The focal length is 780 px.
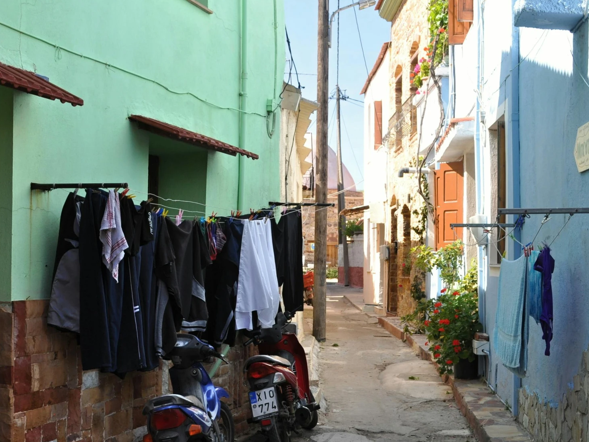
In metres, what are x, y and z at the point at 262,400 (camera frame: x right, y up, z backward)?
(-0.29, -1.62, -6.99)

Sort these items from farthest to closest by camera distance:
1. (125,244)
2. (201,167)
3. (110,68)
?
(201,167) > (110,68) > (125,244)

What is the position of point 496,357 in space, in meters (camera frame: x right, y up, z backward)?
(2.42, -1.64, -9.44)

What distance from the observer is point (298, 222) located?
8.90m

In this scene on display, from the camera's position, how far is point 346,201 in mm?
48711

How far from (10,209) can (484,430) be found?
4950 mm

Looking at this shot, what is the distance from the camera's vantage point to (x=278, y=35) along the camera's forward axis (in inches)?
386

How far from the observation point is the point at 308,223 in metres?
39.8

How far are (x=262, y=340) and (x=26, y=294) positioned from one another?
10.4 ft

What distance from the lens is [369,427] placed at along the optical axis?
858cm

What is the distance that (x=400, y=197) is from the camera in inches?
767

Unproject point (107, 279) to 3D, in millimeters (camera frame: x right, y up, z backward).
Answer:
(-1279, -399, -5276)

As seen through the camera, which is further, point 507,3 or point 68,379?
point 507,3

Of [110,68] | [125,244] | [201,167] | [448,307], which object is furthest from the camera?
[448,307]

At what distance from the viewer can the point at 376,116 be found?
24242 mm

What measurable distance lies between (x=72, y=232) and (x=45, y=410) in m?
1.22

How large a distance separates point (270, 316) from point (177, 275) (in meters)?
1.71

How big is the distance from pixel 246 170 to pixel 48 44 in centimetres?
367

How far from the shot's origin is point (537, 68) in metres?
7.33

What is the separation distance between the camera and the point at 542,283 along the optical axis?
18.8 feet

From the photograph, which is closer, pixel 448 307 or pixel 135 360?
pixel 135 360

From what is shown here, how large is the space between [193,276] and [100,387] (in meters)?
1.32
